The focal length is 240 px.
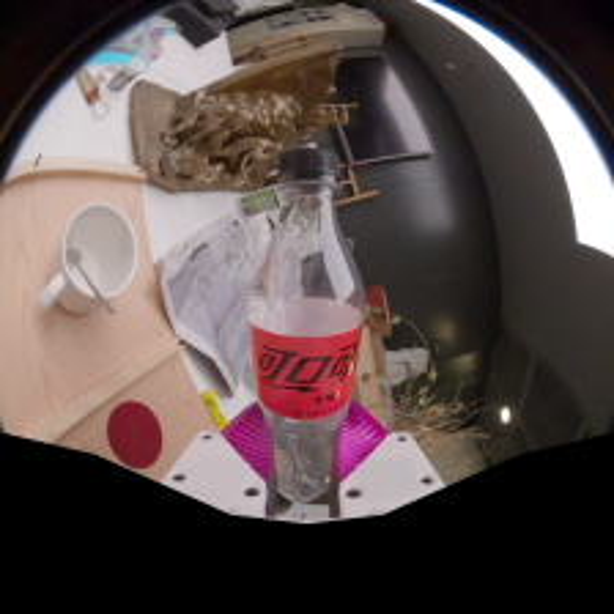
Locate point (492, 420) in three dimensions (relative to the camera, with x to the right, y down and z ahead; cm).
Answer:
(298.1, 187.0, 262.1)

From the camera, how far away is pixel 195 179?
0.369 metres

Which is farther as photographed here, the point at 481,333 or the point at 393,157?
the point at 481,333

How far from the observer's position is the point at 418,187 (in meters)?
1.955

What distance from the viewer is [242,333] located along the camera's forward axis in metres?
0.495

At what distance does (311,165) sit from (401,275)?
238.5cm

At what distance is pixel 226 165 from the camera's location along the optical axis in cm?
47.0

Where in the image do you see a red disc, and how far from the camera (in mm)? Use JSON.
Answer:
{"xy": [132, 428], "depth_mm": 196}

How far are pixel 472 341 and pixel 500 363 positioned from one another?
25.72 inches

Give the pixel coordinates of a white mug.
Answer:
(100,256)

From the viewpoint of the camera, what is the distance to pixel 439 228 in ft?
6.713

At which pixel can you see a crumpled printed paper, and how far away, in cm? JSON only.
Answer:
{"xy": [209, 283], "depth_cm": 42.7}

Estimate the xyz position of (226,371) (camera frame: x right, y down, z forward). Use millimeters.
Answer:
(-137, 109, 372)

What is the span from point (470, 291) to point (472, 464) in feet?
8.941

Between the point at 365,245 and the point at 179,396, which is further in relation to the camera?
the point at 365,245

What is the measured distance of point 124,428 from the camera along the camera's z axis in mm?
183

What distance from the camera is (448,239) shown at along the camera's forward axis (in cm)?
206.6

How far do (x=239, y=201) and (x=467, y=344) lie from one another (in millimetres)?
2851

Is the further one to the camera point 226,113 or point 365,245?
point 365,245

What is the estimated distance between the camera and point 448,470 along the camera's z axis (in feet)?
8.153

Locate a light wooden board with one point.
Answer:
(56, 344)

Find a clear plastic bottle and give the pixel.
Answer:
(305, 302)

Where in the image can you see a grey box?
(302,34)
